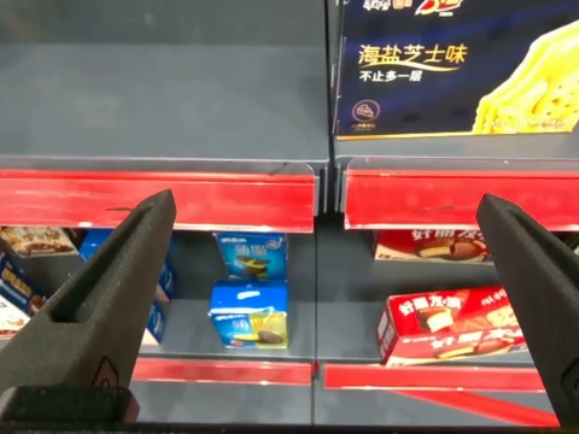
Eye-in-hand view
(1) depth from camera for the surface at (x=521, y=115)
Options: 1.7 inches | 9.8 inches | 3.1 inches | 5.5 inches
Solution: 9.8 inches
(2) Find the distance between the dark blue box located at (x=484, y=66) and the camera.
Options: 26.9 inches | 15.3 inches | 8.8 inches | 47.0 inches
Solution: 8.8 inches
(3) Tell me how far into the scene the surface at (x=550, y=362) sits, measured from the camera.
Options: 1.8 inches | 3.4 inches
Solution: 3.4 inches
(4) Could you check which is nearer to the camera, the surface at (x=50, y=112) or the surface at (x=367, y=364)?
Options: the surface at (x=50, y=112) | the surface at (x=367, y=364)
Solution: the surface at (x=50, y=112)
(5) So which is further, the surface at (x=52, y=242) or the surface at (x=323, y=205)?
Options: the surface at (x=52, y=242) | the surface at (x=323, y=205)
Solution: the surface at (x=52, y=242)
(6) Give me the depth of the surface at (x=281, y=192).
Options: 10.9 inches | 19.9 inches
Solution: 10.9 inches
